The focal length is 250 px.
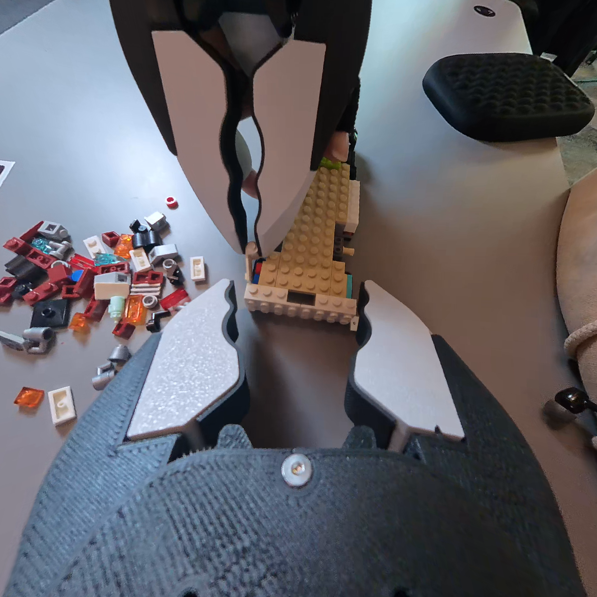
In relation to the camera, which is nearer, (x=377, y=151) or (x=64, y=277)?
(x=64, y=277)

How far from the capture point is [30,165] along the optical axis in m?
0.182

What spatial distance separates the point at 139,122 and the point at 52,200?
9.8cm

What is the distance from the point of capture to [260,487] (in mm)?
47

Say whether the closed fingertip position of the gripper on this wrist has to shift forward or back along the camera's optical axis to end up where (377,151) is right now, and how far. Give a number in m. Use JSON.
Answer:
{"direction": "forward", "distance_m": 0.088}

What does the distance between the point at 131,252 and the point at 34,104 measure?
181 mm

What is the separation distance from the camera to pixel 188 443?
0.204 ft

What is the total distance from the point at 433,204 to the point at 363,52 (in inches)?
6.07

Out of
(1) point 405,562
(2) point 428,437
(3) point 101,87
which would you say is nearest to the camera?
(1) point 405,562

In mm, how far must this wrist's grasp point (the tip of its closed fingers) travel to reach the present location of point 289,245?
26

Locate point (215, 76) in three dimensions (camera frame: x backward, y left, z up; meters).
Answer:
(-0.097, 0.032, 0.086)

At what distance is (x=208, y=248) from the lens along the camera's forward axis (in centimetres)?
17.2

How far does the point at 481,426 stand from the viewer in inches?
2.44

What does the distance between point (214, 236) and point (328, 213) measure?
0.081m

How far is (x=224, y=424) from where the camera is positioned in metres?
0.070

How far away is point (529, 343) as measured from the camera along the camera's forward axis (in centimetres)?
16.9

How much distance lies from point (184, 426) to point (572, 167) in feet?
7.739

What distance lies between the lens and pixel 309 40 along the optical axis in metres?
0.089

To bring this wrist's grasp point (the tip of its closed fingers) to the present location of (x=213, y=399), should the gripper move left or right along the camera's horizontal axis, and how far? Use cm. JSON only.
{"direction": "left", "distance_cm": 2.2}

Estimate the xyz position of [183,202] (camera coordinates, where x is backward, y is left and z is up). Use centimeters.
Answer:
(-18.5, 8.5, 7.1)

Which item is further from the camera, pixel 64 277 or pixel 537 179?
pixel 537 179

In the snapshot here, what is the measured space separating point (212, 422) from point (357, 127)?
27.7 cm

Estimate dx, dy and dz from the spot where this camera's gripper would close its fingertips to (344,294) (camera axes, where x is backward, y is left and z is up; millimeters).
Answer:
(-3, -28, -7)

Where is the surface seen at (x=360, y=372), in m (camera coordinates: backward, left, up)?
(-0.076, -0.019, -0.022)

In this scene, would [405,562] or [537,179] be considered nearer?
[405,562]

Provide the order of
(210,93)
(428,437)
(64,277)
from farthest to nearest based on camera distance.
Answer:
(64,277)
(210,93)
(428,437)

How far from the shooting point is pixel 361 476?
0.049m
